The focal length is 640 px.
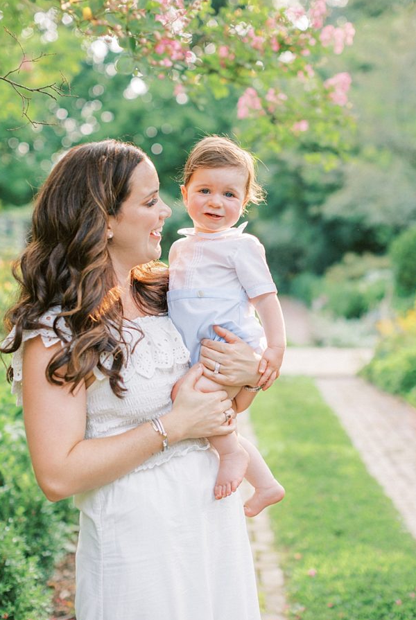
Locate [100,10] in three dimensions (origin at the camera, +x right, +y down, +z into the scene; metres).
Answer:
(-0.38, -1.05, 2.23)

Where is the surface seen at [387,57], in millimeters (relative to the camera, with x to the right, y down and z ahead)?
(4577, -6445, 16104)

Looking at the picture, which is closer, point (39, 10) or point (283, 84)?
point (39, 10)

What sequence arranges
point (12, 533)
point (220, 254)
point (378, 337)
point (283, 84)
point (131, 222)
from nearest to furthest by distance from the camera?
point (131, 222) < point (220, 254) < point (12, 533) < point (378, 337) < point (283, 84)

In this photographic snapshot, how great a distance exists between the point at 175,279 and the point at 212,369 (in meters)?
0.39

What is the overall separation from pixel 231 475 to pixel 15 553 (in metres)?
1.75

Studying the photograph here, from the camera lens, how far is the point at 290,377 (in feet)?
32.5

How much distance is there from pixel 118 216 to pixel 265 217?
70.5 feet

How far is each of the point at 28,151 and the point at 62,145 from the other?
47.3 inches

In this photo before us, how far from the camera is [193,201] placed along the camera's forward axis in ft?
7.41

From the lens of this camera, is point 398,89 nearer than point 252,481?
No

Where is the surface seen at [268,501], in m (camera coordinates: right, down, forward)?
(0.22, 0.70, 2.35)

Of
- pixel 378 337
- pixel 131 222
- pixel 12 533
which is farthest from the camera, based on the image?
pixel 378 337

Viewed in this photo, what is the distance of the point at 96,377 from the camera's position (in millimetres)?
1736

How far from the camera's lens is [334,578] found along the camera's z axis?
13.1ft

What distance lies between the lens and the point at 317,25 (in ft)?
11.0

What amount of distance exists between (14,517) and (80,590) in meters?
2.02

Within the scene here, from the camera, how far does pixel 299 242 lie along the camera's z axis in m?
21.7

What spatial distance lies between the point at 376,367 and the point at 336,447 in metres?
3.33

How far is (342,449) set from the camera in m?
6.38

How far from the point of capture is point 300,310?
65.2 feet

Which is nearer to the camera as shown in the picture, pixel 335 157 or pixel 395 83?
pixel 335 157

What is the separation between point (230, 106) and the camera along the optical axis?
63.9 ft
